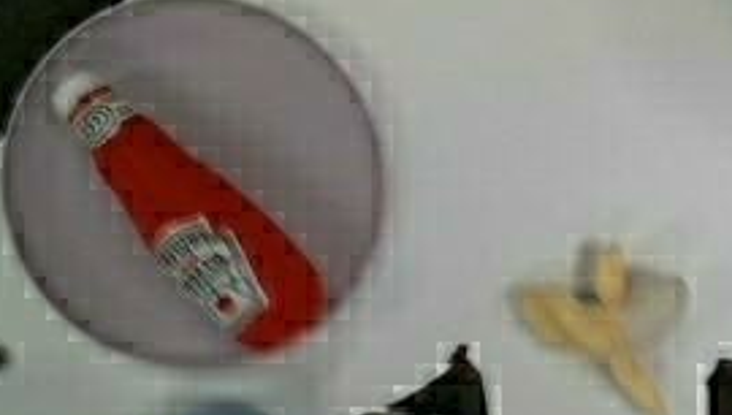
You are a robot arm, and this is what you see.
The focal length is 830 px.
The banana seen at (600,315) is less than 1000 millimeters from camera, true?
Yes
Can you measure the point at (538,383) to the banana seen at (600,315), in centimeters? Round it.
6 centimeters
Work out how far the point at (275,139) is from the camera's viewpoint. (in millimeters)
577 millimeters
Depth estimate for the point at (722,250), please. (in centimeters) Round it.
55 centimeters
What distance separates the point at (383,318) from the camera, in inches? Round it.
22 inches
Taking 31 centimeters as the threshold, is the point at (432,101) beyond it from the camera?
Yes
